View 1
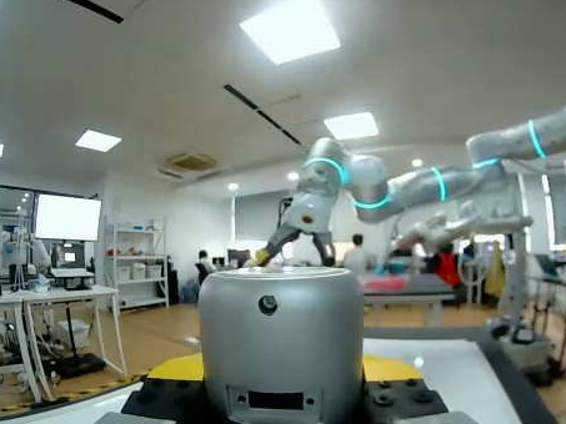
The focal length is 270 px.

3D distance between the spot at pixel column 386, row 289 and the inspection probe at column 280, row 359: 1.66 m.
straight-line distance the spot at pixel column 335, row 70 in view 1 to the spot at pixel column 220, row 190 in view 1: 4.03 m.
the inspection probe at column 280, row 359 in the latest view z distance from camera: 0.06 m.
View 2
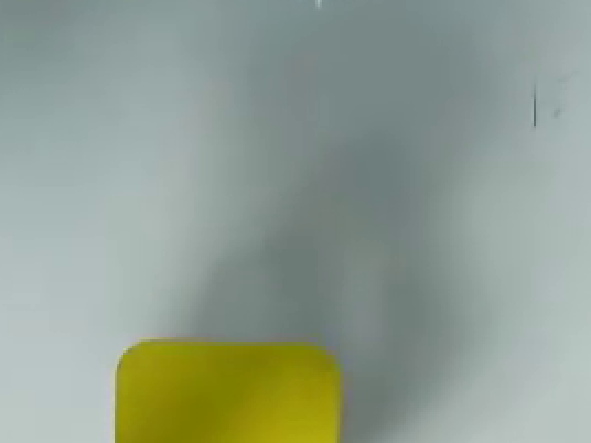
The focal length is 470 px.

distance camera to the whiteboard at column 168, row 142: 0.16 m.
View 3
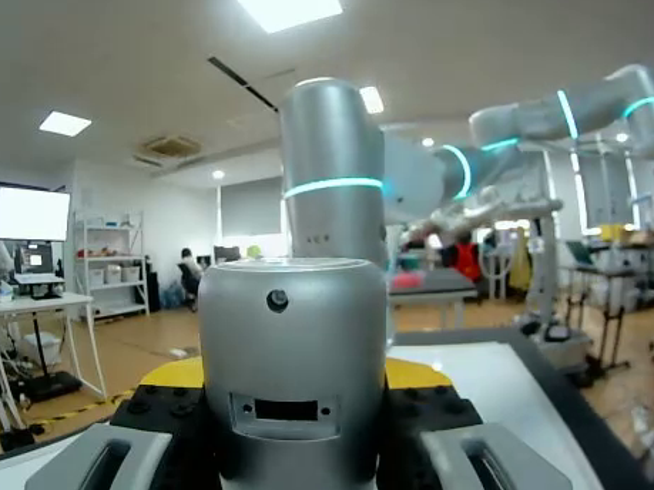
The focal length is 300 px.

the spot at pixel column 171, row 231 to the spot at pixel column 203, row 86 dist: 3.49 m.
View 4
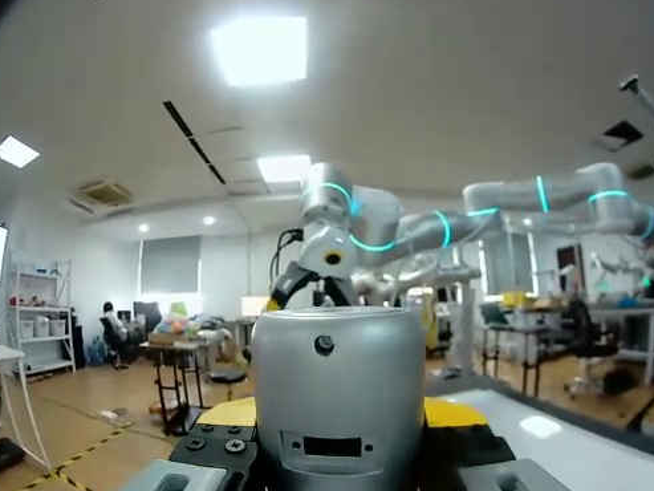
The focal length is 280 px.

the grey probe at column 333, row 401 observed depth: 0.06 m.
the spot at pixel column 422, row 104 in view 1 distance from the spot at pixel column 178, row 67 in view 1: 2.60 m.
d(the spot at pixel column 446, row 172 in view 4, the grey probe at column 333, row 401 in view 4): 3.86 m.
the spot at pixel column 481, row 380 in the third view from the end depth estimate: 0.16 m.
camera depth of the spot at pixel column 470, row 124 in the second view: 0.18 m.
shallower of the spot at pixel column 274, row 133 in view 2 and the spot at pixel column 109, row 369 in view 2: The spot at pixel column 109, row 369 in view 2.
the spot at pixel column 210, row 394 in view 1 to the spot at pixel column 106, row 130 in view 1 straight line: 3.78 m.
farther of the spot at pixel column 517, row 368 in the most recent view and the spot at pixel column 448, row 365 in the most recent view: The spot at pixel column 517, row 368 in the most recent view.
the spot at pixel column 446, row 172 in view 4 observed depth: 3.43 m.
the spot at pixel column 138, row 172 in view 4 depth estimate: 2.82 m.
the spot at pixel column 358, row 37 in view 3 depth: 2.01 m.
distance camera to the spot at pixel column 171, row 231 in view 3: 5.19 m.
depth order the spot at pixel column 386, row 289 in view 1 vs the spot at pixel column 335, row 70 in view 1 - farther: The spot at pixel column 335, row 70 in view 1.
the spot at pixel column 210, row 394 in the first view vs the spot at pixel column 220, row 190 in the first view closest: The spot at pixel column 210, row 394 in the first view.
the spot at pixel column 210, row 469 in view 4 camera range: 0.05 m.
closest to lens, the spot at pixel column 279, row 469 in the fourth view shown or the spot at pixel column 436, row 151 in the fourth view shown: The spot at pixel column 279, row 469 in the fourth view shown.
